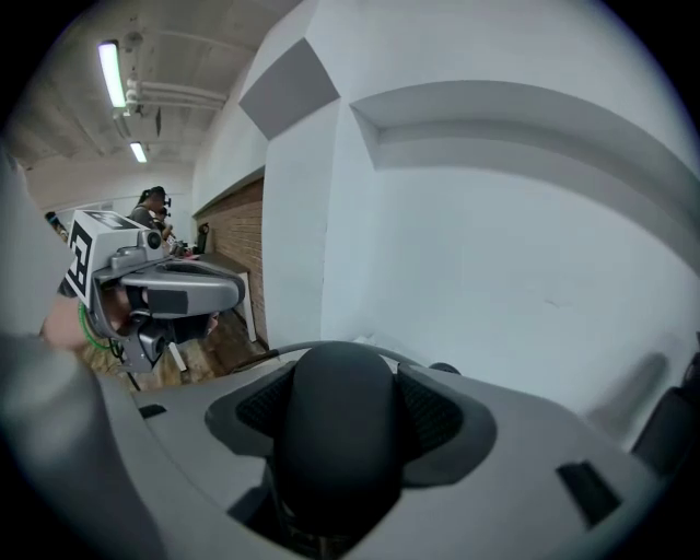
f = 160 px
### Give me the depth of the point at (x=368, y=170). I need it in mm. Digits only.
447

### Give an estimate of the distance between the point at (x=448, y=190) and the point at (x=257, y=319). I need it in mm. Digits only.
1578

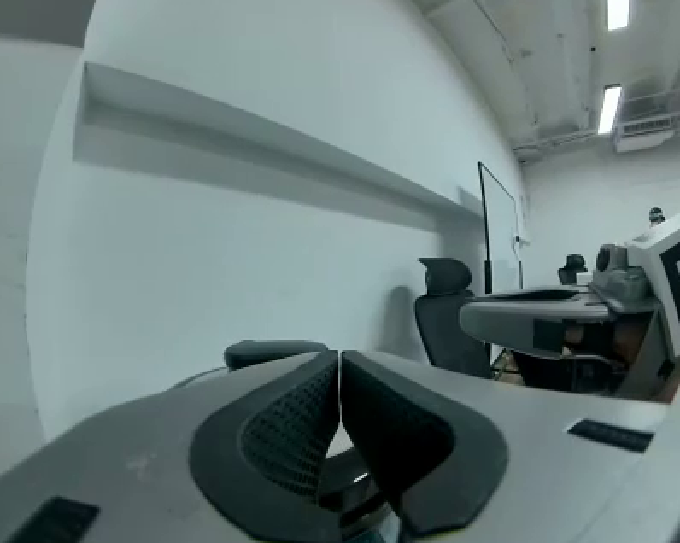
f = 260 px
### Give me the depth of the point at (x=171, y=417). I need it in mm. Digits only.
60

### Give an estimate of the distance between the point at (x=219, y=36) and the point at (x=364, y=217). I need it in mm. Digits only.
782

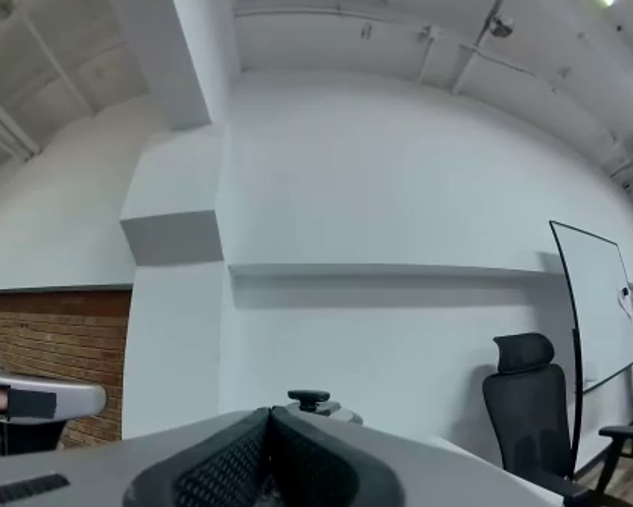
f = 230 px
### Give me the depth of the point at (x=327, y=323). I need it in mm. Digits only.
948

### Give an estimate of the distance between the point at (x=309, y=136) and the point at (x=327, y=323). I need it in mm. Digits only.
952

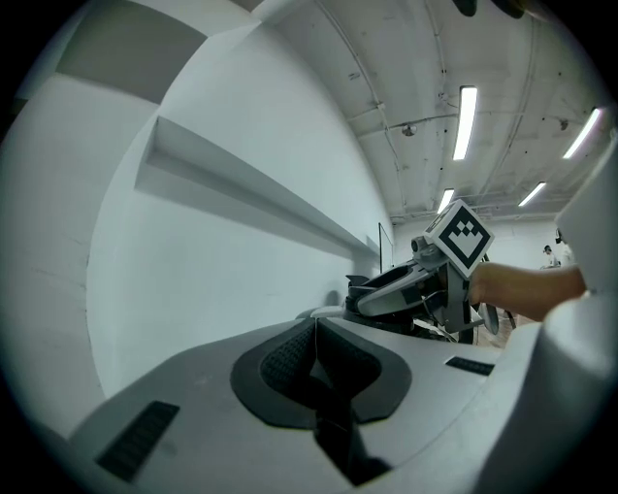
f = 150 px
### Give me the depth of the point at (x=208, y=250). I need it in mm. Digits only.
439

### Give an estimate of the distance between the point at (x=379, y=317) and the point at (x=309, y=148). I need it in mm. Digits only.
835

